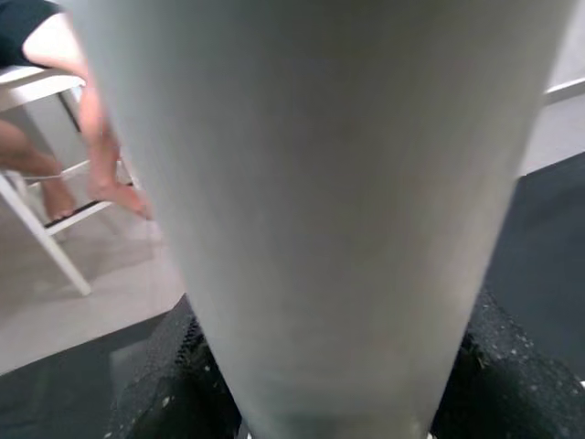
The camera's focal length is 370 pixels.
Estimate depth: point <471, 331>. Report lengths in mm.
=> 62 millimetres
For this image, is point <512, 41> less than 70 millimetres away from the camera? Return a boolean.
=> true
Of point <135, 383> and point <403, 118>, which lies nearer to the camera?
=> point <403, 118>
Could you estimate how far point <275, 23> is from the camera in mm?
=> 33 millimetres
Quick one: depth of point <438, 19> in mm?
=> 33 millimetres
